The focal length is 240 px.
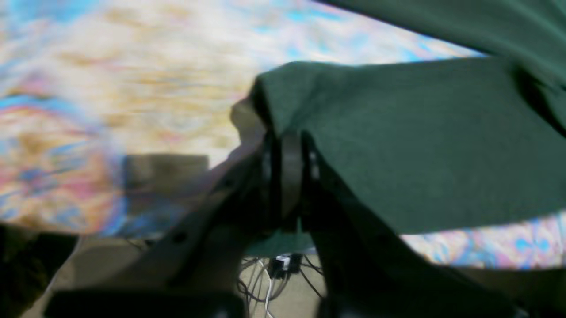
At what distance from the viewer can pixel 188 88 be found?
132 millimetres

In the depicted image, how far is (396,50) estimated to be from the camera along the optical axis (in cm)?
17.4

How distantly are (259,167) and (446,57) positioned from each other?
175 millimetres

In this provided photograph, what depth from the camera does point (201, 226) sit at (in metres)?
0.07

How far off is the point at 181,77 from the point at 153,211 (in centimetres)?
7.6

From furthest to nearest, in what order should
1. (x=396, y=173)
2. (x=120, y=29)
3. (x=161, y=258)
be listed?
(x=396, y=173), (x=120, y=29), (x=161, y=258)

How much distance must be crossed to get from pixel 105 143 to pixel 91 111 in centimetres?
1.7

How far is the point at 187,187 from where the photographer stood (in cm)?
13.7

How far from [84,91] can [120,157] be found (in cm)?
3.7

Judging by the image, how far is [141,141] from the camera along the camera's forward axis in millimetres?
129

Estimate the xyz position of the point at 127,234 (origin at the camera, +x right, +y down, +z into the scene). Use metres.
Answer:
(-0.089, 0.040, 0.132)

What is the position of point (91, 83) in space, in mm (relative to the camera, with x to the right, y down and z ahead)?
(-100, -39, 121)

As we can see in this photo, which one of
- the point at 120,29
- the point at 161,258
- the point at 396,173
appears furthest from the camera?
the point at 396,173

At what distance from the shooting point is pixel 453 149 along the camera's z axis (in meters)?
0.18

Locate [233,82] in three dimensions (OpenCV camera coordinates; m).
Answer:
(-0.032, -0.045, 0.139)

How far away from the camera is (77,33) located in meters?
0.12

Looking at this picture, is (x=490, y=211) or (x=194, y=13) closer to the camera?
(x=194, y=13)

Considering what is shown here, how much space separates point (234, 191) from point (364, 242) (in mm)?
43

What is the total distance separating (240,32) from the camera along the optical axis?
0.458 ft

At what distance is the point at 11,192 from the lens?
0.387 feet

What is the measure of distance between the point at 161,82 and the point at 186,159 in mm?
43

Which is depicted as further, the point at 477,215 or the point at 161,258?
the point at 477,215
